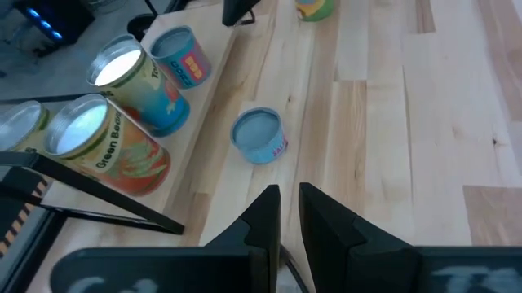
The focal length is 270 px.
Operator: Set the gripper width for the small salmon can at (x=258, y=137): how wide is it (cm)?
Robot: Roughly 6.2 cm
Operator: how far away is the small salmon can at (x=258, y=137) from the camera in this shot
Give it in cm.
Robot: Roughly 32.6 cm
